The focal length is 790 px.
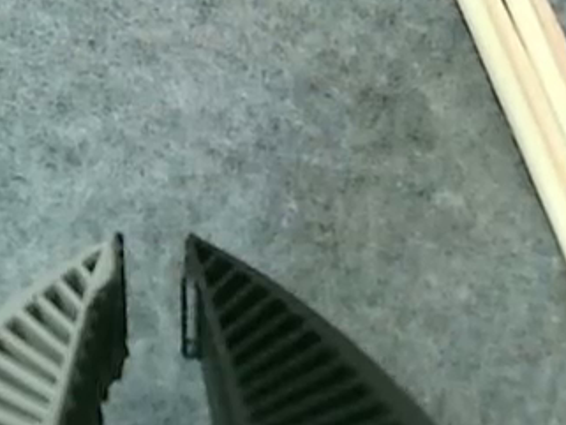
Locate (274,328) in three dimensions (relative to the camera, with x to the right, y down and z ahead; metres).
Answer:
(-0.001, 0.015, 0.107)

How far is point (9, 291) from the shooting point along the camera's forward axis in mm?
145

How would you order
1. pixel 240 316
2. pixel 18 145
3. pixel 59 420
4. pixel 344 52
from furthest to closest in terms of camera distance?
pixel 344 52 → pixel 18 145 → pixel 240 316 → pixel 59 420

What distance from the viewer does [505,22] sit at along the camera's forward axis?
0.182m

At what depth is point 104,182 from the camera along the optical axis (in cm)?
15.4

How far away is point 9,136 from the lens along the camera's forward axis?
15.1 centimetres

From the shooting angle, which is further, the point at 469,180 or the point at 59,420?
the point at 469,180

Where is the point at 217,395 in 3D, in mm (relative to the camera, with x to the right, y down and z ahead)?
(-8, 23, 103)

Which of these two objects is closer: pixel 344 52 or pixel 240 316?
pixel 240 316

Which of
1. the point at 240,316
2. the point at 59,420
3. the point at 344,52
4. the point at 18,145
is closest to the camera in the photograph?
the point at 59,420

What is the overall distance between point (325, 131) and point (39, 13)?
2.52 inches

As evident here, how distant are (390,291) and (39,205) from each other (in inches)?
2.81

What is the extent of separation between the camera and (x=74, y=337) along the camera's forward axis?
103 millimetres

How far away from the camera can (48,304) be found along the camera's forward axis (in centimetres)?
10.9

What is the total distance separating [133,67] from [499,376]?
9.6 centimetres

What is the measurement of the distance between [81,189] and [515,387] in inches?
3.71

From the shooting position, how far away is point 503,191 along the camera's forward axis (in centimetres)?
17.5

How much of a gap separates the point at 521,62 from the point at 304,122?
0.053m

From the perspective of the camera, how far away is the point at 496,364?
165mm

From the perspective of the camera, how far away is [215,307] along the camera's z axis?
114 millimetres

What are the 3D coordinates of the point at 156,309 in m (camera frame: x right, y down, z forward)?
(-0.024, 0.018, 0.151)

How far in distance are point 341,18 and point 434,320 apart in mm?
67
